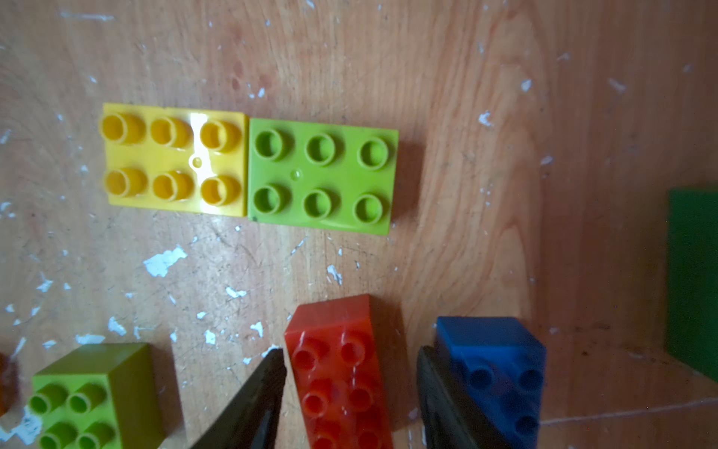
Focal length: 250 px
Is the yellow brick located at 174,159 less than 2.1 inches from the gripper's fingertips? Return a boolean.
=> False
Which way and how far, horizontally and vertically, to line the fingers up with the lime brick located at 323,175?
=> 0.4 inches left, 2.5 inches up.
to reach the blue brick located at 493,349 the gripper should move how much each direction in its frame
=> 1.9 inches right, 0.5 inches up, 0.1 inches back.
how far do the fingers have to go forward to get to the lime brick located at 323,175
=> 0.7 inches.
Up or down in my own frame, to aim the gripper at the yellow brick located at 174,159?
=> Up.
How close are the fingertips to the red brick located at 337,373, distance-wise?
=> 0.3 inches.
